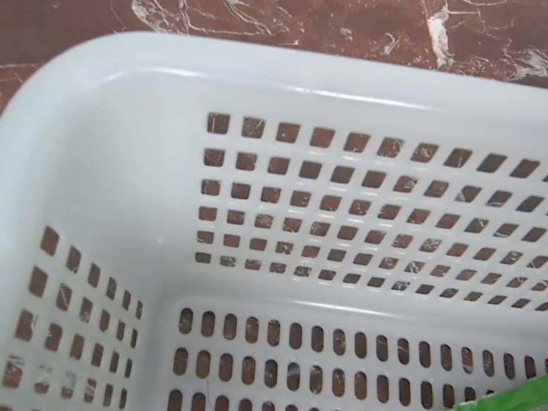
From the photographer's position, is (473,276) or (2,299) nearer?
(2,299)

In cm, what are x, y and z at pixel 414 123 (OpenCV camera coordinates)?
(3.9, -2.1, 14.2)

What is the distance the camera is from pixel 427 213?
0.576 ft

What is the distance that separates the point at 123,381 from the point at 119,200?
65mm

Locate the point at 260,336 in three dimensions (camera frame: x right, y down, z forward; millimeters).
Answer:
(-7, 53, 204)

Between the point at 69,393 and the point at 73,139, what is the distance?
0.07 metres

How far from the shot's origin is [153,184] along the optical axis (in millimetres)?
158

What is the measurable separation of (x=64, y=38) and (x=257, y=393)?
0.639ft

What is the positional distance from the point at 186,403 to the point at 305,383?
49 millimetres

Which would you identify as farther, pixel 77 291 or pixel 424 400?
pixel 424 400

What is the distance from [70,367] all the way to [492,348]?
0.18m

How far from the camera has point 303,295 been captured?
0.21 meters

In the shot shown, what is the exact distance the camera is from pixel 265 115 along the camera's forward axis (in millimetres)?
140

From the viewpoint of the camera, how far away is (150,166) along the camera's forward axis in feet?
0.49

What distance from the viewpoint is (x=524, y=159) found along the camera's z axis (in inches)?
5.96

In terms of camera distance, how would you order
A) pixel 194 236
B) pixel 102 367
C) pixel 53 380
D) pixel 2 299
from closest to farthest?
pixel 2 299 → pixel 53 380 → pixel 102 367 → pixel 194 236

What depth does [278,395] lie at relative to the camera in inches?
7.72

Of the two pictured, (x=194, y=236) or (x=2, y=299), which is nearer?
(x=2, y=299)

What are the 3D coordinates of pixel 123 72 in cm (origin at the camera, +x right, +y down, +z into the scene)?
(-4.1, -3.3, 12.6)

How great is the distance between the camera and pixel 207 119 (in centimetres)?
14.2

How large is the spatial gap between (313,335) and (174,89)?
0.399 feet

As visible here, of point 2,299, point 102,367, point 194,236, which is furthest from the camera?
point 194,236

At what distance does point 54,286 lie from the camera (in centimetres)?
12.4
